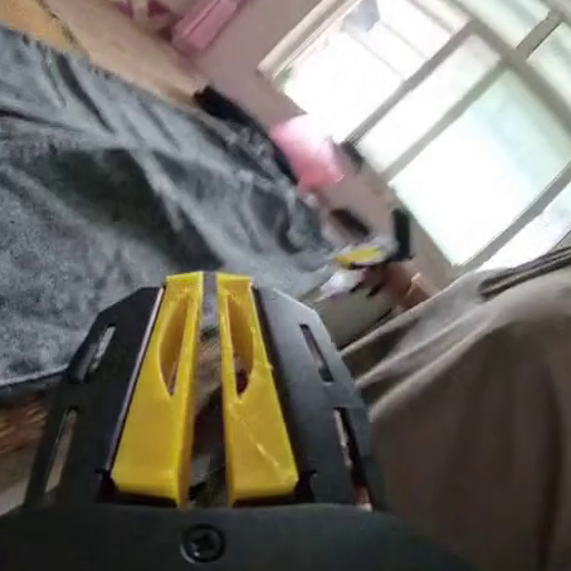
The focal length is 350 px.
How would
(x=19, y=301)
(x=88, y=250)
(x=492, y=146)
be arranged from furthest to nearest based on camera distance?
(x=492, y=146) > (x=88, y=250) > (x=19, y=301)

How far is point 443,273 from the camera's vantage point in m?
2.21

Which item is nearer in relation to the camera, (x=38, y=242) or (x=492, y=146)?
(x=38, y=242)

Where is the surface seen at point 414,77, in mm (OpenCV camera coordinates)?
(919, -1362, 2094)

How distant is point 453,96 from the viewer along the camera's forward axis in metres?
2.08

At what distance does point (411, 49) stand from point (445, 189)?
1012 mm

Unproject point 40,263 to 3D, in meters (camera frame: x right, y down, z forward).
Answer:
(-0.174, -0.015, 0.214)

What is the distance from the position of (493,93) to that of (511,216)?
2.708 ft

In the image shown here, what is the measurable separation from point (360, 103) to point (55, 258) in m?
2.48

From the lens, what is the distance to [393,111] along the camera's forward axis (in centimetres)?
219.1

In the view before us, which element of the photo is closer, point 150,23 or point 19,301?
point 19,301

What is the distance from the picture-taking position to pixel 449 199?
2220 mm

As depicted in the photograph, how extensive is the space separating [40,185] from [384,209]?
2.10 meters

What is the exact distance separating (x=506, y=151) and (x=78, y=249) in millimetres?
2594

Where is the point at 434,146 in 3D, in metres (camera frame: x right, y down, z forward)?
(1.021, -0.898, 2.187)

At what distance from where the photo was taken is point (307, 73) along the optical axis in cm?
229.0

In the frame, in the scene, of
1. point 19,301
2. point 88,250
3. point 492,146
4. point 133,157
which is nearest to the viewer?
point 19,301

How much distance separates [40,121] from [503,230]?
2523 mm

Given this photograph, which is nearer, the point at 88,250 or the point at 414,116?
the point at 88,250

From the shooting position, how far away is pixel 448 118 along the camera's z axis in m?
2.12

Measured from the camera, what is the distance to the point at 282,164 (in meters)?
1.20

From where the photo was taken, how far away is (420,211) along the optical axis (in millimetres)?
2273

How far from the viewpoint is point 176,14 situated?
7.317 ft
